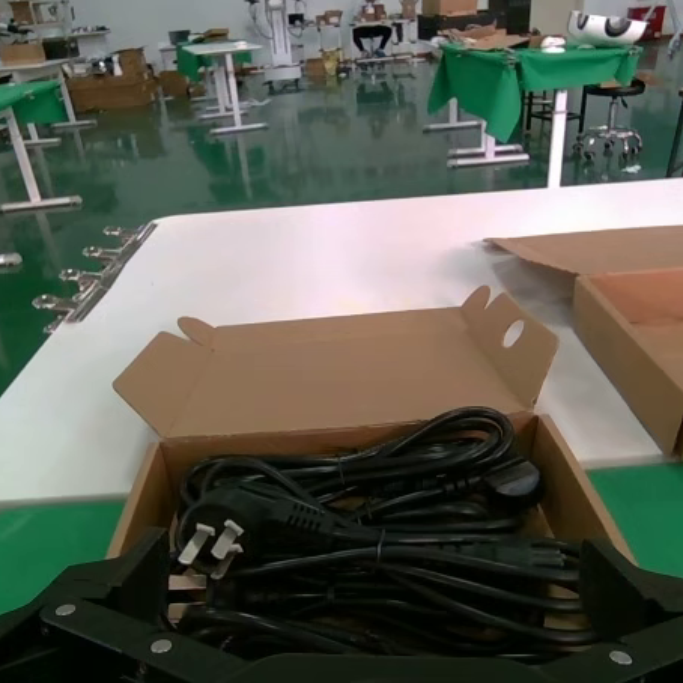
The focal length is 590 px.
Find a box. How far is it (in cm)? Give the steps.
Location: (462, 2)
Edges: (421, 6), (477, 2)
Size in pixels = sqrt((477 - 421)**2 + (6 - 2)**2) = 56 px
True size ~ 38.8 cm
Depth = focal length * true size / size in pixels = 590 * 38.8 / 56 = 408.8 cm
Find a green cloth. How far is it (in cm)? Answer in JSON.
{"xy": [486, 81], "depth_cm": 272.8}
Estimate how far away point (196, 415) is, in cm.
40.4
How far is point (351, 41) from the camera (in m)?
6.54
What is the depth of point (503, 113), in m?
2.58
